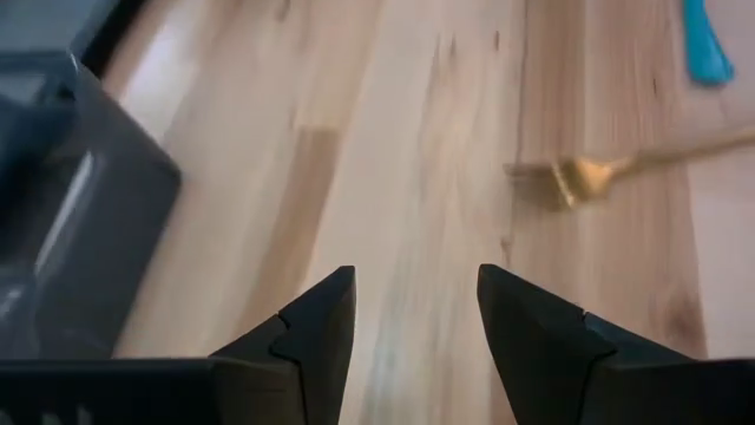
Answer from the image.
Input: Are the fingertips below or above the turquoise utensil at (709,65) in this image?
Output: below
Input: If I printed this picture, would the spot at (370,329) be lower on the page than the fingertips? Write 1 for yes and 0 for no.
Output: 1
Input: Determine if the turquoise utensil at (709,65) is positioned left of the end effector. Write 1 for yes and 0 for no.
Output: 0
